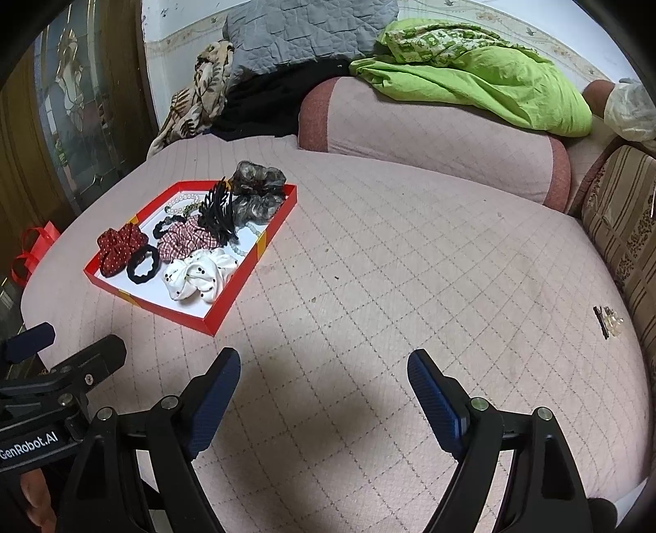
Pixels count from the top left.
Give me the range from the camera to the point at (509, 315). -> 24.5 centimetres
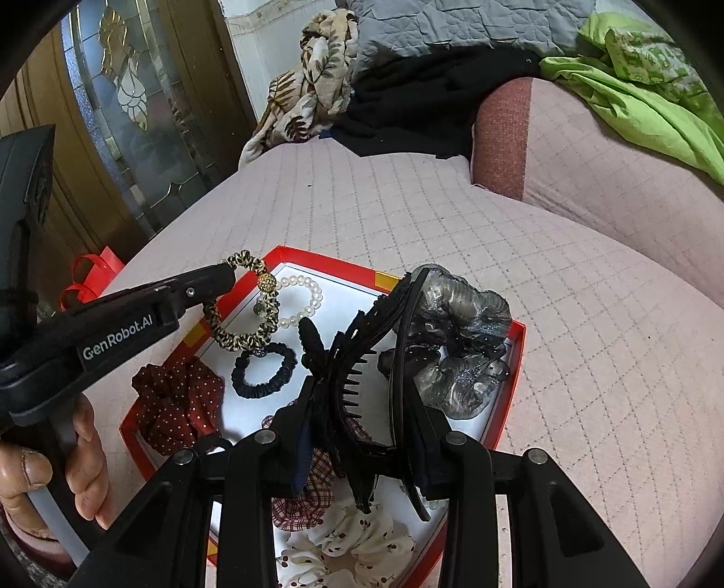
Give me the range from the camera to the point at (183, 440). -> 16.6 centimetres
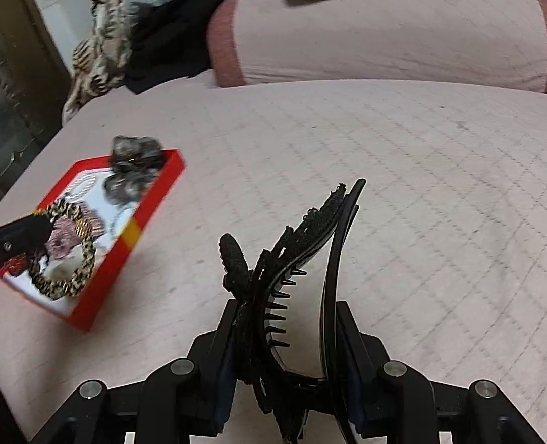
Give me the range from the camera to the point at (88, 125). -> 69.2 centimetres
